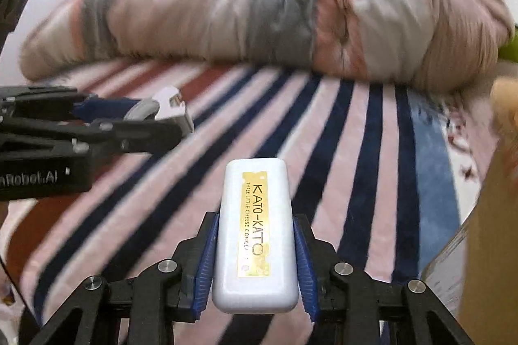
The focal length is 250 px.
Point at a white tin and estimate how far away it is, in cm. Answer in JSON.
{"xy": [255, 237], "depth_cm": 10.3}
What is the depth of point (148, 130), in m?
0.128
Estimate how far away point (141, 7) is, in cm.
52.6
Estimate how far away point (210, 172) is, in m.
0.319
